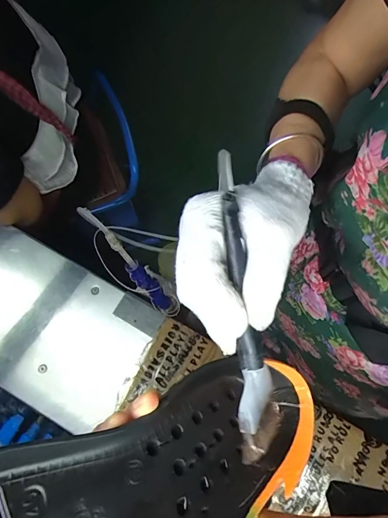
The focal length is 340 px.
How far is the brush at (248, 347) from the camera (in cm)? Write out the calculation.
Edges: (229, 152), (254, 462)
Physical size across the view: about 20.4 cm
Size in pixels = sqrt((254 - 229)^2 + (462 - 152)^2) = 311 px
Depth = focal length * physical size / size in pixels = 340 * 20.4 / 311 = 22.3 cm
